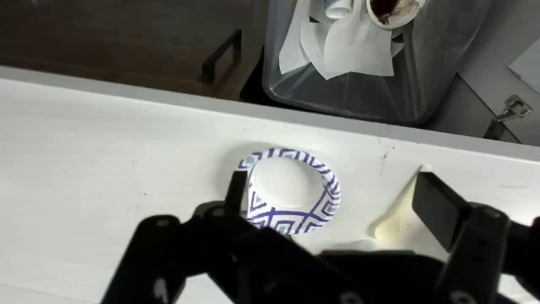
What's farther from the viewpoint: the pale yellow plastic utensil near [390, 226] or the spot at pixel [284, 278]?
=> The pale yellow plastic utensil near [390, 226] is the more distant one.
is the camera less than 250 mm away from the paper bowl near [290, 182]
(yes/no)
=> no
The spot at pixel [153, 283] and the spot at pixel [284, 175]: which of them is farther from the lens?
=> The spot at pixel [284, 175] is the more distant one.
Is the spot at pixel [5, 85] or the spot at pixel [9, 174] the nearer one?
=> The spot at pixel [5, 85] is closest.
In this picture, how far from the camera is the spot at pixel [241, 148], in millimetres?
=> Around 427 mm.
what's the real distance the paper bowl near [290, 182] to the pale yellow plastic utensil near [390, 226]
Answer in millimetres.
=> I'd say 166 mm.
